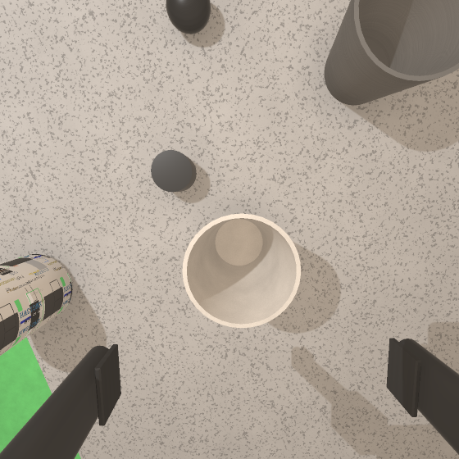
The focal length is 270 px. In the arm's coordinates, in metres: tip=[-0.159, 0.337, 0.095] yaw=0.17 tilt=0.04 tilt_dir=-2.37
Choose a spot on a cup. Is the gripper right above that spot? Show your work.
Cup: at (241, 270)
Where the gripper would land: (241, 249)
Error right in the picture ≈ -0.001 m
Error up in the picture ≈ -0.019 m
Picture right, in the arm's axes = (cos(yaw), sin(yaw)) = (cos(0.17), sin(0.17)) = (0.986, 0.169)
Picture up, in the arm's axes = (-sin(yaw), cos(yaw)) = (-0.169, 0.986)
Move = error right × picture right + error up × picture up = -0.001 × (0.986, 0.169) + (-0.019) × (-0.169, 0.986) = (0.002, -0.019) m
Target = tip + move = (-0.159, 0.337) + (0.002, -0.019) = (-0.157, 0.318) m
Distance to move = √(0.002² + (-0.019)²) = 0.019 m
Lined up (within 0.02 m)? 0.019 < 0.02, so yes
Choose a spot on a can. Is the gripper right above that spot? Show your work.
Can: at (30, 296)
Where the gripper would land: (241, 249)
Error right in the picture ≈ -0.189 m
Error up in the picture ≈ -0.027 m
Picture right, in the arm's axes = (cos(yaw), sin(yaw)) = (cos(0.17), sin(0.17)) = (0.986, 0.169)
Picture up, in the arm's axes = (-sin(yaw), cos(yaw)) = (-0.169, 0.986)
Move = error right × picture right + error up × picture up = -0.189 × (0.986, 0.169) + (-0.027) × (-0.169, 0.986) = (-0.182, -0.059) m
Target = tip + move = (-0.159, 0.337) + (-0.182, -0.059) = (-0.341, 0.278) m
Distance to move = √((-0.182)² + (-0.059)²) = 0.191 m
Lined up (within 0.02 m)? 0.191 ≥ 0.02, so no
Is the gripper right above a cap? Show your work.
Cap: at (173, 171)
Where the gripper would land: (241, 249)
Error right in the picture ≈ -0.064 m
Error up in the picture ≈ 0.081 m
Picture right, in the arm's axes = (cos(yaw), sin(yaw)) = (cos(0.17), sin(0.17)) = (0.986, 0.169)
Picture up, in the arm's axes = (-sin(yaw), cos(yaw)) = (-0.169, 0.986)
Move = error right × picture right + error up × picture up = -0.064 × (0.986, 0.169) + 0.081 × (-0.169, 0.986) = (-0.077, 0.069) m
Target = tip + move = (-0.159, 0.337) + (-0.077, 0.069) = (-0.236, 0.406) m
Distance to move = √((-0.077)² + 0.069²) = 0.103 m
Lined up (within 0.02 m)? 0.103 ≥ 0.02, so no
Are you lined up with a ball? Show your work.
Ball: at (188, 15)
Where the gripper would land: (241, 249)
Error right in the picture ≈ -0.045 m
Error up in the picture ≈ 0.212 m
Picture right, in the arm's axes = (cos(yaw), sin(yaw)) = (cos(0.17), sin(0.17)) = (0.986, 0.169)
Picture up, in the arm's axes = (-sin(yaw), cos(yaw)) = (-0.169, 0.986)
Move = error right × picture right + error up × picture up = -0.045 × (0.986, 0.169) + 0.212 × (-0.169, 0.986) = (-0.080, 0.201) m
Target = tip + move = (-0.159, 0.337) + (-0.080, 0.201) = (-0.239, 0.538) m
Distance to move = √((-0.080)² + 0.201²) = 0.216 m
Lined up (within 0.02 m)? 0.216 ≥ 0.02, so no
